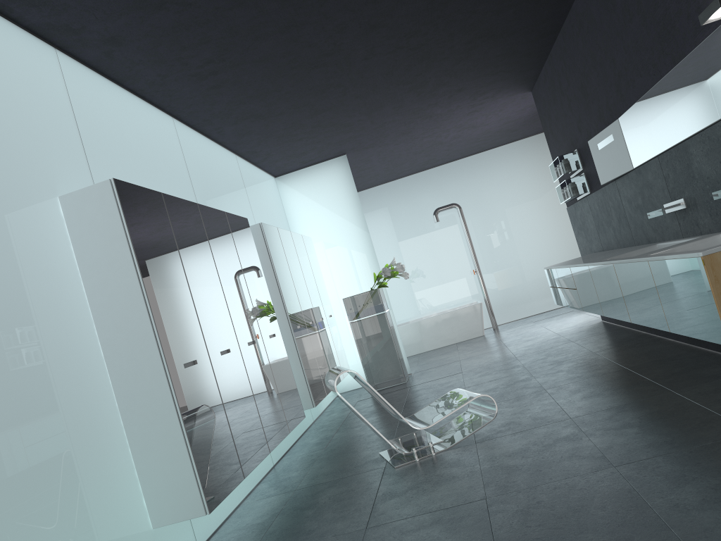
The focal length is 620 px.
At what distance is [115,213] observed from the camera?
397cm

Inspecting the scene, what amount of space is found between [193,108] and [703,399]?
535cm

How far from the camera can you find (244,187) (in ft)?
27.8

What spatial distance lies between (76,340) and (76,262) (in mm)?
551

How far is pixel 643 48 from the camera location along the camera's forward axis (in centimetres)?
529

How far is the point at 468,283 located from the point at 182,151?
858 centimetres

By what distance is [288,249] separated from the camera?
8.13 metres

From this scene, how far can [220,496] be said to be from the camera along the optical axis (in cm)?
412

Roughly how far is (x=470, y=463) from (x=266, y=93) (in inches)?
171

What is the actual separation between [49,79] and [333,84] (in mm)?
3339

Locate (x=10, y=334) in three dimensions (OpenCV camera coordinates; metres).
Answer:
(-1.81, 0.26, 3.23)

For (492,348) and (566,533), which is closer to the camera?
(566,533)

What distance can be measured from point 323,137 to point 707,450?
6706mm

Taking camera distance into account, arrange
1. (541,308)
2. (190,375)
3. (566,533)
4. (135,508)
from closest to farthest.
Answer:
(566,533) → (135,508) → (190,375) → (541,308)

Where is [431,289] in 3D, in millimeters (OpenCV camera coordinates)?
(1584, 129, 13972)

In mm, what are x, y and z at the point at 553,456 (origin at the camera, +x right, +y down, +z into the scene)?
(1297, 1158, 4188)

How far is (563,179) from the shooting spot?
29.4ft

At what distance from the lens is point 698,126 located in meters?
4.65

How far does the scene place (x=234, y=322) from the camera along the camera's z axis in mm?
5351

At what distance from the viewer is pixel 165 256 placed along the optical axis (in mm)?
4384

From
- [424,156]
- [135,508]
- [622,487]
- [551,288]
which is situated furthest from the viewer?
[424,156]

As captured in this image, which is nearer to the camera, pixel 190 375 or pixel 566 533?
pixel 566 533

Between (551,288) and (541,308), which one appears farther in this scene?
(541,308)
